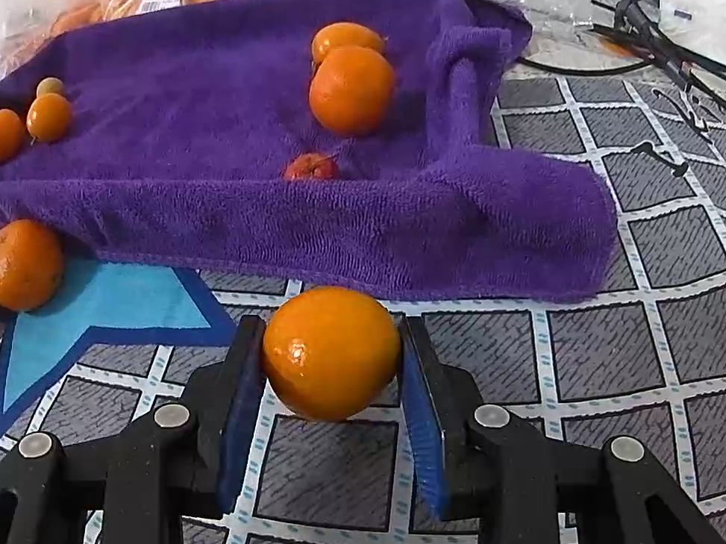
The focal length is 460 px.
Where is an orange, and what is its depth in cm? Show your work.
Position in the image: (332, 352)
Edges: (272, 385), (392, 317)
Size in pixels = √((392 - 272)² + (385 - 317)²) = 138 px
Real size ≈ 3.2 cm
Depth = focal length · real size / size in pixels = 460 · 3.2 / 138 = 10.7 cm
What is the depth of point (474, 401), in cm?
8.1
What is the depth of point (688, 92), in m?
0.22
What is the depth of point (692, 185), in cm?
15.4
